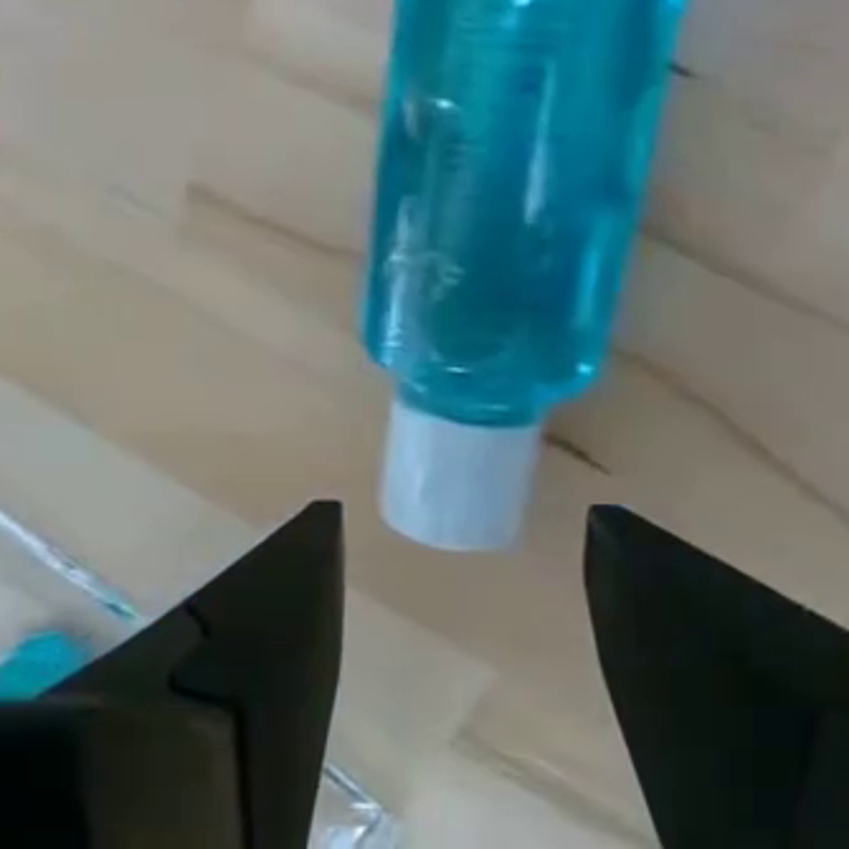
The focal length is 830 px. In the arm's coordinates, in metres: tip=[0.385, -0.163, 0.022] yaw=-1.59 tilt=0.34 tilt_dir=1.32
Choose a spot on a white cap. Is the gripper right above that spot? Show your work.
White cap: pixel (457, 467)
Spot straight below the gripper: (488, 498)
Error right in the picture: about -0.004 m
Error up in the picture: about 0.004 m
Picture right, in the arm's axes = (cos(yaw), sin(yaw)) = (cos(-1.59), sin(-1.59)) = (-0.019, -1.000)
Picture up, in the arm's axes = (-sin(yaw), cos(yaw)) = (1.000, -0.019)
Move = error right * picture right + error up * picture up = -0.004 * (-0.019, -1.000) + 0.004 * (1.000, -0.019) = (0.004, 0.004) m
Goal = tip + move = (0.385, -0.163) + (0.004, 0.004) = (0.389, -0.159) m
Distance to move = sqrt(0.004^2 + 0.004^2) = 0.006 m
Lined up (within 0.02 m)? 0.006 < 0.02, so yes
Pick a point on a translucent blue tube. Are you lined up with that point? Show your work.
Translucent blue tube: pixel (536, 13)
Spot straight below the gripper: (488, 498)
Error right in the picture: about 0.005 m
Error up in the picture: about 0.064 m
Picture right, in the arm's axes = (cos(yaw), sin(yaw)) = (cos(-1.59), sin(-1.59)) = (-0.019, -1.000)
Picture up, in the arm's axes = (-sin(yaw), cos(yaw)) = (1.000, -0.019)
Move = error right * picture right + error up * picture up = 0.005 * (-0.019, -1.000) + 0.064 * (1.000, -0.019) = (0.064, -0.006) m
Goal = tip + move = (0.385, -0.163) + (0.064, -0.006) = (0.449, -0.169) m
Distance to move = sqrt(0.064^2 + (-0.006)^2) = 0.064 m
Lined up (within 0.02 m)? 0.064 >= 0.02, so no
